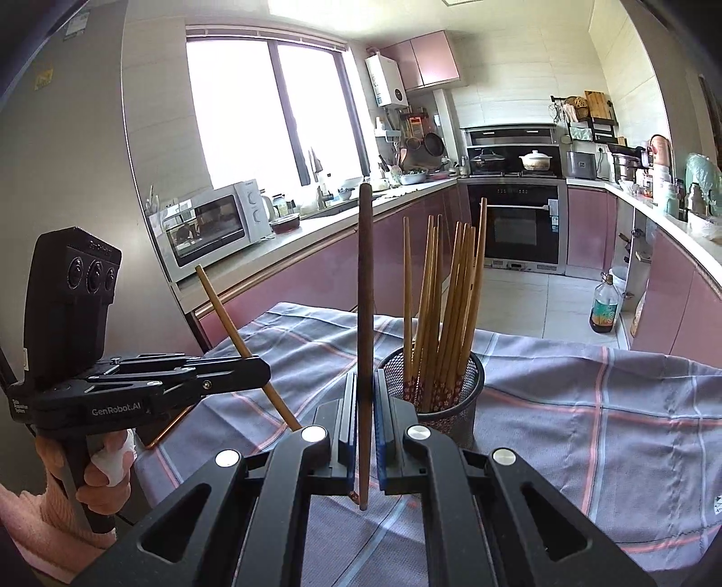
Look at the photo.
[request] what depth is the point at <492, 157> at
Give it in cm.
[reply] 182.8 cm
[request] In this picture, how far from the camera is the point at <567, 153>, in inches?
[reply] 56.4 in
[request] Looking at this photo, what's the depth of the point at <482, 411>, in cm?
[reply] 26.8 cm
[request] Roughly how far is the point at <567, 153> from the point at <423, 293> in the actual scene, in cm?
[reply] 229.7 cm
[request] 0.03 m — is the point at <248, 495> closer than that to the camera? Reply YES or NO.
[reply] NO
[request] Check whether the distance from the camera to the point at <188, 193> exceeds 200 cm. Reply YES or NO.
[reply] NO
